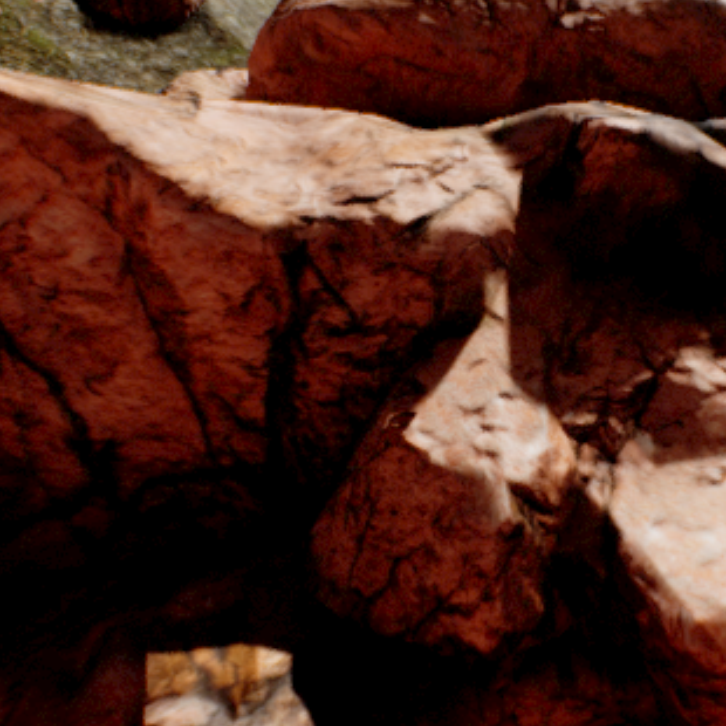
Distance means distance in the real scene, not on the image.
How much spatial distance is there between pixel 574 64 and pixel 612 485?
1500cm

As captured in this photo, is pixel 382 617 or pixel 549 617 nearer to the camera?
pixel 549 617

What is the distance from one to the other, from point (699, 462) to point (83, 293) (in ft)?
46.0

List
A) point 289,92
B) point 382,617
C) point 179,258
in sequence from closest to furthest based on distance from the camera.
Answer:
1. point 382,617
2. point 179,258
3. point 289,92

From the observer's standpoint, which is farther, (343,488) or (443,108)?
(443,108)

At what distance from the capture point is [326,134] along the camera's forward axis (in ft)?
66.9

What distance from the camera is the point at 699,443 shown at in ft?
47.5

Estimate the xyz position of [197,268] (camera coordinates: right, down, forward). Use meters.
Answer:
(-3.45, -2.12, 17.26)

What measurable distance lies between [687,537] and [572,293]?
6.89 meters

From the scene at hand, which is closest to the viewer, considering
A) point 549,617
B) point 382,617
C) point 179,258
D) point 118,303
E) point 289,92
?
point 549,617

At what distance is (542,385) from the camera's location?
50.6 ft

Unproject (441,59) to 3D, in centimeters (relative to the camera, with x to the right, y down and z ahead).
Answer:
(260, -994, 2398)

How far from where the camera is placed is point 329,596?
1533cm

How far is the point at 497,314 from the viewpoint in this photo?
16.5 metres

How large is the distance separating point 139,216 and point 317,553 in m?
8.23

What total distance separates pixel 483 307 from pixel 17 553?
40.1 feet

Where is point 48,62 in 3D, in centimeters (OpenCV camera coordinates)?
(-1926, -1908, 5093)

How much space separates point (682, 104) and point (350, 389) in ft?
47.3

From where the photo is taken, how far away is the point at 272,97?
28.7 meters

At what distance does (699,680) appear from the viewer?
10955 millimetres

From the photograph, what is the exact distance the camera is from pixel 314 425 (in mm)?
17670

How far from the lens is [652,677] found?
12.4m

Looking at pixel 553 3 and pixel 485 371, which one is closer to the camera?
pixel 485 371
